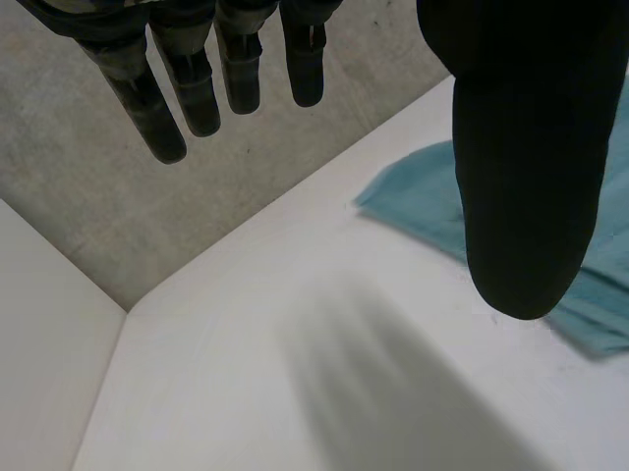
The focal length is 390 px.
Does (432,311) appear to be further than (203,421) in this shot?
No

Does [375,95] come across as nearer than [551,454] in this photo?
No

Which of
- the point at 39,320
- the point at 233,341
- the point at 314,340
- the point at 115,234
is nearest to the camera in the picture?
the point at 314,340

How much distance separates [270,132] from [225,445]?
52.0 centimetres

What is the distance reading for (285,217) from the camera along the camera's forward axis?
611 millimetres

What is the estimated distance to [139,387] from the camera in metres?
0.448

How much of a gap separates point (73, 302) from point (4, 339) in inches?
6.00

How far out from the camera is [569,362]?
7.77 inches

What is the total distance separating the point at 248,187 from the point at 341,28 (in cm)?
31.7

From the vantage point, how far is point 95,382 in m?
0.510

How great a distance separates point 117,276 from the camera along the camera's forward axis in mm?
695

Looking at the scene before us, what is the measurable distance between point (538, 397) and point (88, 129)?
0.676 meters

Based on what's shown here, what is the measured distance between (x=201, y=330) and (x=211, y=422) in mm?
161

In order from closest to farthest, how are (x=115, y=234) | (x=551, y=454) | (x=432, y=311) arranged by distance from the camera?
(x=551, y=454) < (x=432, y=311) < (x=115, y=234)

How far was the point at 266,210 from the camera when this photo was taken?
0.695 metres

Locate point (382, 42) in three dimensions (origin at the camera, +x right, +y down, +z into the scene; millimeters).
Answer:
(119, -347, 678)

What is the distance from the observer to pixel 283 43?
24.98 inches

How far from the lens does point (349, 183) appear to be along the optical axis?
574 mm

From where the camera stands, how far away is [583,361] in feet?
0.636

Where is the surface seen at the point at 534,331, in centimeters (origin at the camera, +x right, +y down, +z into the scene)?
(12.7, 5.4, 22.2)

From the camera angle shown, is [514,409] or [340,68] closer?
[514,409]

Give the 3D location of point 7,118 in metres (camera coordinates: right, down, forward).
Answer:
(-0.462, -0.181, 0.574)

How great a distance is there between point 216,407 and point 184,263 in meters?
0.426
